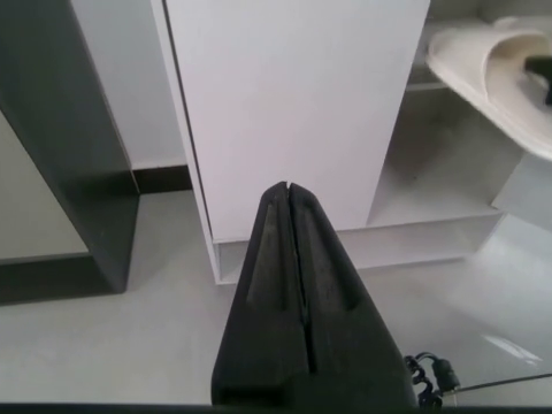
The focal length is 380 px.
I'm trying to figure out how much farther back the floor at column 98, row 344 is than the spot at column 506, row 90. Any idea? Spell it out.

Eight inches

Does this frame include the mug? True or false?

False

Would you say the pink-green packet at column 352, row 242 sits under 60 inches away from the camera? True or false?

Can't see any pink-green packet

